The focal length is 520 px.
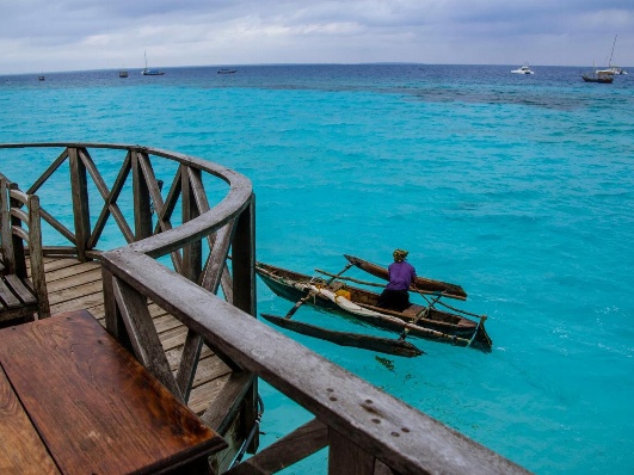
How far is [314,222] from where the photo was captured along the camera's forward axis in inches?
917

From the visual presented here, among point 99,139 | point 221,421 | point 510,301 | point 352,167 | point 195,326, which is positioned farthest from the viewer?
point 99,139

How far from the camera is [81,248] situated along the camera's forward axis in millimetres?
5655

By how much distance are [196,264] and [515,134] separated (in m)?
44.7

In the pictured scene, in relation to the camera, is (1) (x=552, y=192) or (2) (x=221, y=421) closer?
(2) (x=221, y=421)

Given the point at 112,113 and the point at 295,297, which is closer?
the point at 295,297

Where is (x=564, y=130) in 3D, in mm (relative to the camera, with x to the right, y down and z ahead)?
(21315, -9220, 45119)

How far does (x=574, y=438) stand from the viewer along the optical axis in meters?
9.36

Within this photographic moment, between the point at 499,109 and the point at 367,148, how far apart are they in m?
29.0

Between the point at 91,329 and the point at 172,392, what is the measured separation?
0.60 meters

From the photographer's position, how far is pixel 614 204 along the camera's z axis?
2489 cm

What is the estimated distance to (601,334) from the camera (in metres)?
13.6

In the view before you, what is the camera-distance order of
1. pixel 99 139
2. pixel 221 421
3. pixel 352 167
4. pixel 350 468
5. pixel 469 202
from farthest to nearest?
pixel 99 139 > pixel 352 167 > pixel 469 202 > pixel 221 421 > pixel 350 468

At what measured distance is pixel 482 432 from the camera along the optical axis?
9.22 m

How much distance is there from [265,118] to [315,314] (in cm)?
4689

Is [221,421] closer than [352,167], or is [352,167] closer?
[221,421]

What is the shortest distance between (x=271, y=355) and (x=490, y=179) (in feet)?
102

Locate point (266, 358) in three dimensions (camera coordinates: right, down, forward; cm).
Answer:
(-13, 30, 129)

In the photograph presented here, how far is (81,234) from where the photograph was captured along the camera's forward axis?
559 cm

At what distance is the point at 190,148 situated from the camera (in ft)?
131

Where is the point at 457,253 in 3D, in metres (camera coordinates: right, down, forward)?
(5.14, 0.59, 19.04)

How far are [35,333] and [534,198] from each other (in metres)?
26.9

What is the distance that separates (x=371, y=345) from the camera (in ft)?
30.9
